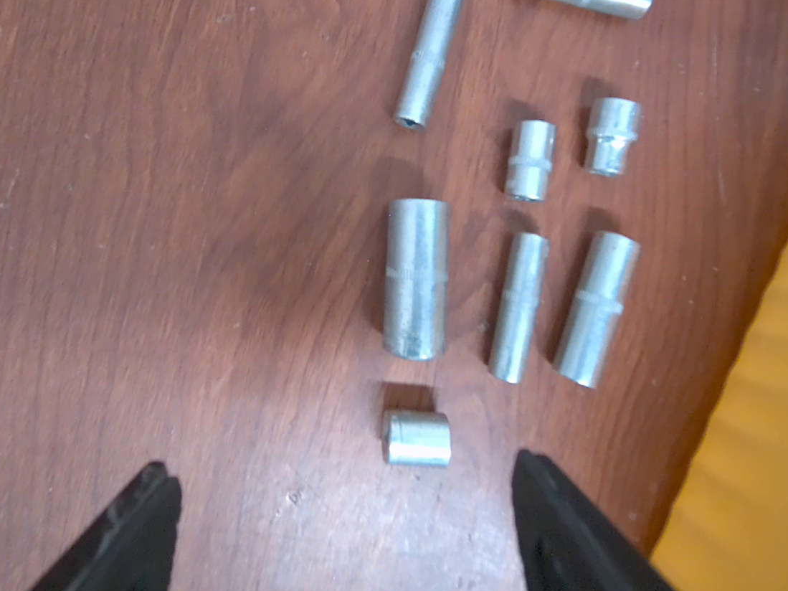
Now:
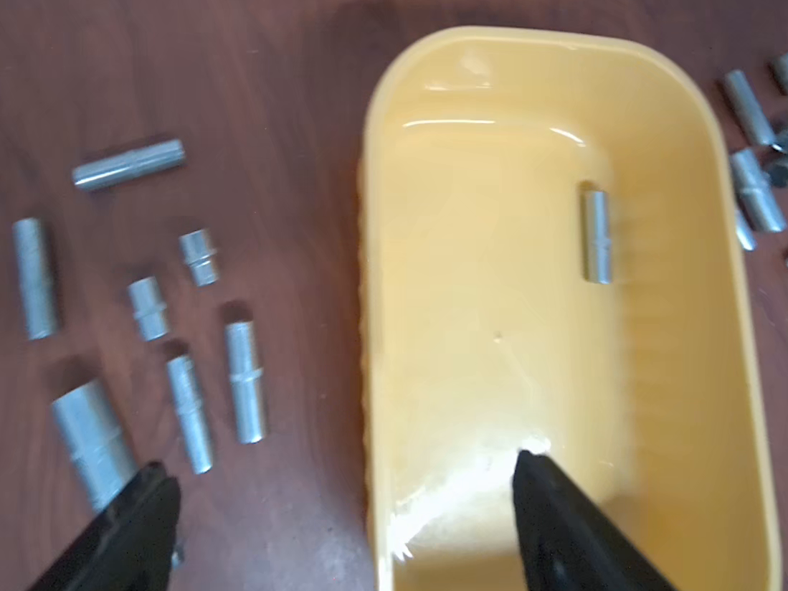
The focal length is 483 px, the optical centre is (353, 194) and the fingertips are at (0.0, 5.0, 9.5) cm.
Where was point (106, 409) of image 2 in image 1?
[444, 244]
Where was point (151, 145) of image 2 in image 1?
out of view
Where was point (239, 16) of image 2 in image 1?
out of view
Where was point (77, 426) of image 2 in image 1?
[414, 241]
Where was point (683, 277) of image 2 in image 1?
out of view
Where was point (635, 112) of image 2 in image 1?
out of view
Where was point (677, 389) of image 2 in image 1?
out of view
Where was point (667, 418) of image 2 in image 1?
out of view
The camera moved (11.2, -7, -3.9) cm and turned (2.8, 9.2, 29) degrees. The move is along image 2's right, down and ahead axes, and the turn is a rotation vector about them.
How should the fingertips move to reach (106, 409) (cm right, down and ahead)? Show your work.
Match in image 1: (444, 244)
Lens distortion: small
Without the rotation = (444, 244) rotated by (-2.8, -9.2, -29) degrees = (387, 235)
Disparity in x = 387 − 106 = 281 px
Pixels from centre = 387 − 353 = 34 px
Depth = (focal length × move right − pixels from centre × move ahead) ÷ disparity = (483 × 11.2 − 34 × (-3.9)) ÷ 281 = (5409.6 − (-132.6)) ÷ 281 = 5542.2 ÷ 281 = 19.7 cm
Right of the camera ≈ -10.1 cm
Down from the camera ≈ 8.2 cm
Offset = (right, down, depth) − fingertips = (-10.1, 8.2, 19.7) − (0.0, 5.0, 9.5) = (-10.1, 3.2, 10.2) cm
Would the fingertips close on that exact spot? no
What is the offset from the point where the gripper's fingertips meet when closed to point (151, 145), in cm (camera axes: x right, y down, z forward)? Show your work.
Match in image 1: out of view, so can't triangulate
Depth ≈ 22.0 cm
Right of the camera = (x − centre x) × depth ÷ focal length = (151 − 353) × 22.0 ÷ 483 = -9.2 cm
Down from the camera = (y − centre y) × depth ÷ focal length = (145 − 194) × 22.0 ÷ 483 = -2.2 cm
Offset = (right, down, depth) − fingertips = (-9.2, -2.2, 22.0) − (0.0, 5.0, 9.5) = (-9.2, -7.2, 12.5) cm
Would the fingertips close on that exact spot? no
